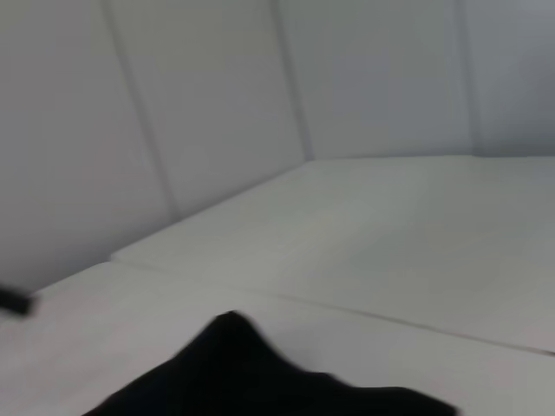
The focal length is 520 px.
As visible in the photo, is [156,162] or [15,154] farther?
[156,162]

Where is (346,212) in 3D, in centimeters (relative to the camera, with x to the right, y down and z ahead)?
(10.3, 0.5, 85.2)

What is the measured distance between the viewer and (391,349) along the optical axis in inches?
18.21

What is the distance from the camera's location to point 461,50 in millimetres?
1003

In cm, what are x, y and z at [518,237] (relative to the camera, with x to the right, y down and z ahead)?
(28.0, 3.3, 63.0)

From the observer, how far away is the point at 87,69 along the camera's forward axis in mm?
917

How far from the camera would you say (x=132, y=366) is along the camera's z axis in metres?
0.528

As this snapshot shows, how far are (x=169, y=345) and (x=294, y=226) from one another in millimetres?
339

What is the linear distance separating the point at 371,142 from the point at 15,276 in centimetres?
75.1

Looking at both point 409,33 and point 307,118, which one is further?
point 307,118

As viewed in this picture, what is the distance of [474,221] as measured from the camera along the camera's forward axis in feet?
2.318

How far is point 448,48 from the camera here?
1015 mm

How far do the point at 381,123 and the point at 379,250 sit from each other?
0.534 m

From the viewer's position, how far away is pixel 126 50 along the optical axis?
3.166 feet

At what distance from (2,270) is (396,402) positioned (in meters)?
0.690

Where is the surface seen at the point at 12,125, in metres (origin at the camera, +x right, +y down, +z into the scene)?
(-0.425, -0.133, 0.834)

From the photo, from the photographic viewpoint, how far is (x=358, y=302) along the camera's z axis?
21.83 inches

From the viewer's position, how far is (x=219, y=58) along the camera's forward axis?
3.626 feet

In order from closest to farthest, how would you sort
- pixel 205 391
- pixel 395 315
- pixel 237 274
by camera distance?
pixel 205 391 < pixel 395 315 < pixel 237 274

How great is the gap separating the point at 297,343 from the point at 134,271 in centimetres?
38.4

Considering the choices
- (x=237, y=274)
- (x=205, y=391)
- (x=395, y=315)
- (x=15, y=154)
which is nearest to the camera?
(x=205, y=391)

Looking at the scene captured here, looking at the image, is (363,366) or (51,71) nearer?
(363,366)

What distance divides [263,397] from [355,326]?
133 mm
